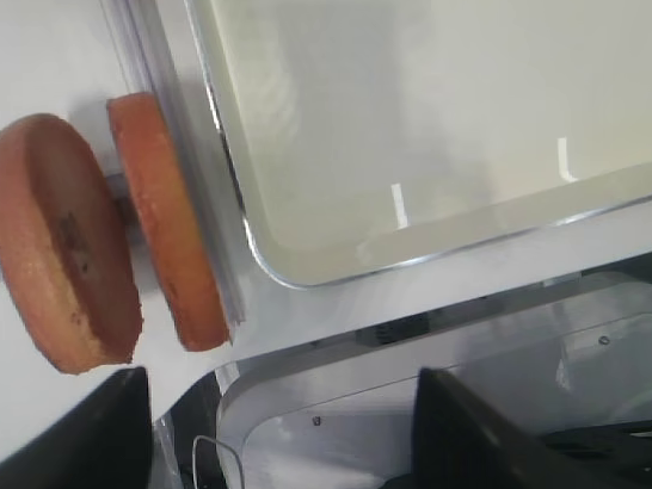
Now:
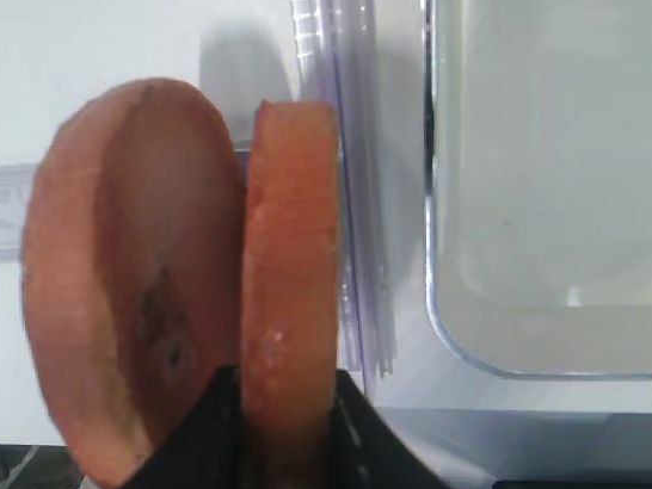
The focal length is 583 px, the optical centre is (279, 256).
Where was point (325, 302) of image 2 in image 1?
[164, 182]
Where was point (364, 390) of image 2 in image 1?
[230, 343]
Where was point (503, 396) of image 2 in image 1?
[325, 324]
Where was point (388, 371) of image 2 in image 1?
[243, 321]
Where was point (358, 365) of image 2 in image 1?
hidden
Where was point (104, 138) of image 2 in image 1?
[23, 133]
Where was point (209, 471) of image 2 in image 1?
on the gripper
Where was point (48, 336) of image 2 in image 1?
[7, 239]
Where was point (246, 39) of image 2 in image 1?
[98, 102]
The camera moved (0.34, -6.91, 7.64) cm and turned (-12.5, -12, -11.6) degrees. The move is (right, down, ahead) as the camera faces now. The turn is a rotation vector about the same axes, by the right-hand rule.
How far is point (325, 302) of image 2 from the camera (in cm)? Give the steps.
Same point in image 1: (164, 182)
Lens distortion: small
With the camera's turn undone = (164, 182) rotated by (12.5, 12, 11.6) degrees = (315, 39)
Disparity in y = 39 - 302 = -263 px
Pixels from centre = 39 - 256 = -217 px
Depth = (focal length * move down - pixels from centre * move ahead) / disparity = (583 * (-6.91) - (-217) * 7.64) / (-263) = (-4028.53 - (-1657.88)) / (-263) = -2370.65 / (-263) = 9.0 cm
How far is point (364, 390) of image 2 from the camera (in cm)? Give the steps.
Same point in image 1: (230, 343)
Lens distortion: small
With the camera's turn undone = (230, 343) rotated by (12.5, 12, 11.6) degrees = (349, 216)
Disparity in y = 216 - 390 = -174 px
Pixels from centre = 216 - 256 = -40 px
Depth = (focal length * move down - pixels from centre * move ahead) / disparity = (583 * (-6.91) - (-40) * 7.64) / (-174) = (-4028.53 - (-305.6)) / (-174) = -3722.93 / (-174) = 21.4 cm
